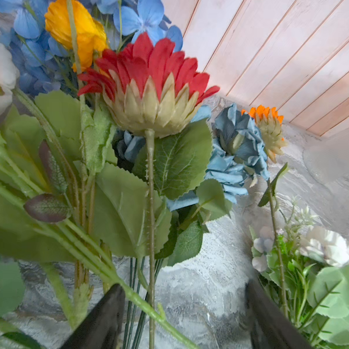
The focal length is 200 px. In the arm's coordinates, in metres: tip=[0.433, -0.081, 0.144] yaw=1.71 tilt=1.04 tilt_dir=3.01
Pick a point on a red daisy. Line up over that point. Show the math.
Red daisy: pixel (148, 84)
Where the gripper would land: (143, 295)
Offset right in the image ≈ -0.031 m, ignoring height (the point only appears right of the landing spot because of the viewpoint)
Offset up in the image ≈ 0.106 m
Image right, in the arm's axes = (cos(yaw), sin(yaw)) = (cos(1.71), sin(1.71)) = (-0.139, 0.990)
Image up, in the arm's axes = (-sin(yaw), cos(yaw)) = (-0.990, -0.139)
Move = offset right × image right + offset up × image up = -0.031 × (-0.139, 0.990) + 0.106 × (-0.990, -0.139) = (-0.101, -0.045) m
New position = tip + move = (0.433, -0.081) + (-0.101, -0.045) = (0.332, -0.126) m
Distance to move = √((-0.101)² + (-0.045)²) = 0.111 m
Lined up already (within 0.02 m)? 0.111 ≥ 0.02, so no
